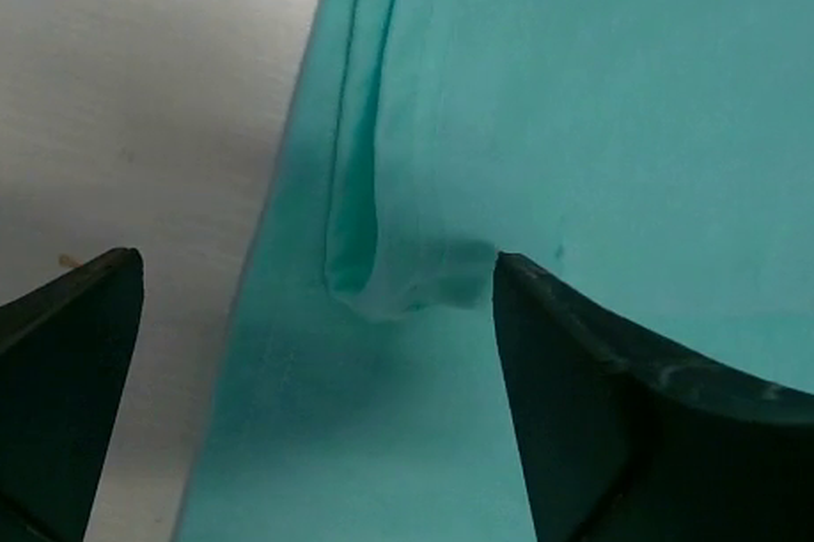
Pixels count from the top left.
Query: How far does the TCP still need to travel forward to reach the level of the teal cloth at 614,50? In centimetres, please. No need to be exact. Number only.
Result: 5
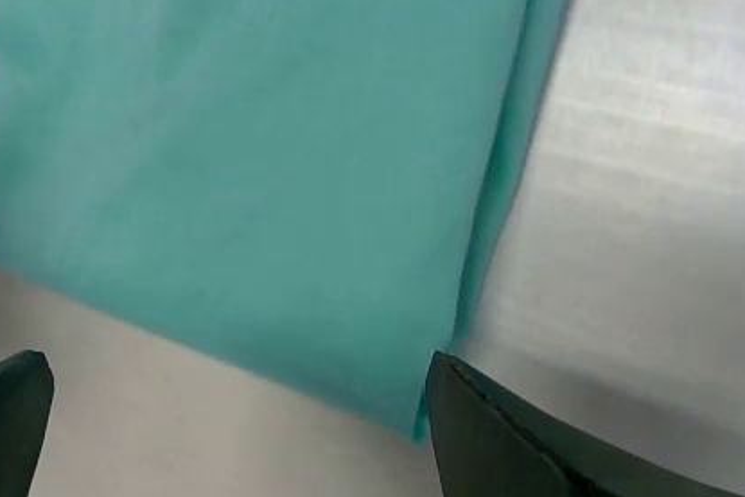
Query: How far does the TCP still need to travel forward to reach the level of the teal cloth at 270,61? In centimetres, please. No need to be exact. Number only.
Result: 13
